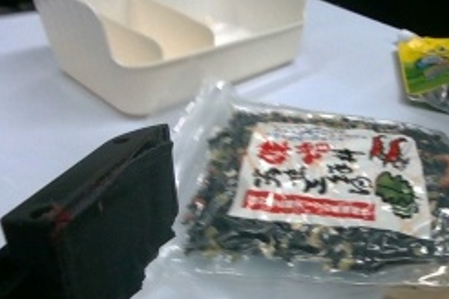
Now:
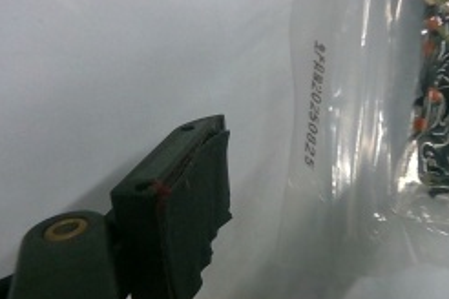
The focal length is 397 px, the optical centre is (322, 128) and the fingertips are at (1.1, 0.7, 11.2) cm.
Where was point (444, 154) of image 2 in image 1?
[201, 231]
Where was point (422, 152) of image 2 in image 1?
[187, 232]
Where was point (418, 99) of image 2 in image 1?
[190, 205]
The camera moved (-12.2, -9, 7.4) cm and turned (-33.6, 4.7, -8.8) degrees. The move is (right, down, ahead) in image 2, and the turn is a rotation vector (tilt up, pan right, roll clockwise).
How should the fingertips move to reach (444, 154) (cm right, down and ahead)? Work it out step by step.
In image 1: (201, 231)
Lens distortion: small
With the camera's turn undone = (201, 231) rotated by (33.6, -4.7, 8.8) degrees = (162, -34)
Disparity in x = 162 − 444 = -282 px
Pixels from centre = 162 − 322 = -160 px
Depth = (focal length × move right − pixels from centre × move ahead) / disparity = (397 × (-12.2) − (-160) × 7.4) / (-282) = (-4843.4 − (-1184)) / (-282) = -3659.4 / (-282) = 13.0 cm
Right of the camera = (x − centre x) × depth / focal length = (444 − 322) × 13.0 / 397 = 4.0 cm
Down from the camera = (y − centre y) × depth / focal length = (154 − 128) × 13.0 / 397 = 0.9 cm
Offset = (right, down, depth) − fingertips = (4.0, 0.9, 13.0) − (1.1, 0.7, 11.2) = (2.9, 0.2, 1.8) cm
Would closing now pinch that exact spot? no
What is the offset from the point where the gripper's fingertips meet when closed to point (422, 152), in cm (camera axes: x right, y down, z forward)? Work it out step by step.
In image 1: (187, 232)
Lens distortion: small
With the camera's turn undone = (187, 232) rotated by (33.6, -4.7, 8.8) degrees = (146, -35)
Disparity in x = 146 − 422 = -276 px
Pixels from centre = 146 − 322 = -176 px
Depth = (focal length × move right − pixels from centre × move ahead) / disparity = (397 × (-12.2) − (-176) × 7.4) / (-276) = (-4843.4 − (-1302.4)) / (-276) = -3541 / (-276) = 12.8 cm
Right of the camera = (x − centre x) × depth / focal length = (422 − 322) × 12.8 / 397 = 3.2 cm
Down from the camera = (y − centre y) × depth / focal length = (152 − 128) × 12.8 / 397 = 0.8 cm
Offset = (right, down, depth) − fingertips = (3.2, 0.8, 12.8) − (1.1, 0.7, 11.2) = (2.1, 0.1, 1.6) cm
Would closing now pinch that exact spot? maybe
